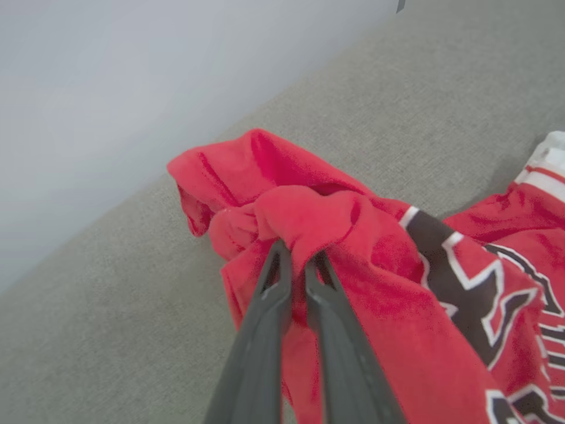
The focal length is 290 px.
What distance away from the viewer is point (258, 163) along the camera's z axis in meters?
0.15

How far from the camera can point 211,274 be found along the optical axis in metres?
0.22

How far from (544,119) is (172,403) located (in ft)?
1.26

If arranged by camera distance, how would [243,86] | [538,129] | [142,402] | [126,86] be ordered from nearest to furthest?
[142,402]
[538,129]
[126,86]
[243,86]

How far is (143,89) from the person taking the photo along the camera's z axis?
34.5 centimetres

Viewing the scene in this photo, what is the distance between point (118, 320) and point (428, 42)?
40.5cm

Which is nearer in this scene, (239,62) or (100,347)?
(100,347)

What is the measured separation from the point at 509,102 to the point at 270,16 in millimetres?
298

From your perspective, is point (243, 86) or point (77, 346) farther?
point (243, 86)

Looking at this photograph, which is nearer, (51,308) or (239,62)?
(51,308)

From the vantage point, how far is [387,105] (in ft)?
0.90

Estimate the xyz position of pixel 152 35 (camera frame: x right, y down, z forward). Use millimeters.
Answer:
(-139, -188, 305)

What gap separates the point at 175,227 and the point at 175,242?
1.4 cm

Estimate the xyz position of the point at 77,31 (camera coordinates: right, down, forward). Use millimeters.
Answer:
(-190, -167, 264)

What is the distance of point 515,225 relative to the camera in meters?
0.19

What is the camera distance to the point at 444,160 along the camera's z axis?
0.24 metres

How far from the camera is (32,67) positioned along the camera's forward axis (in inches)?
10.38

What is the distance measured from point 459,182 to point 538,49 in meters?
0.22

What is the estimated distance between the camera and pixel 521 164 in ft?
0.76

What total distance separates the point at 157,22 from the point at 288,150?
26.4cm

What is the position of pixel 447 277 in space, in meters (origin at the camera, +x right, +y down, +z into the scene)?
(0.061, 0.024, 0.104)

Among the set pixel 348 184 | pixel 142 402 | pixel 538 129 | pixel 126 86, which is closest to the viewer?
pixel 348 184

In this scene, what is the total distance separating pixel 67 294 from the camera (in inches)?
9.12
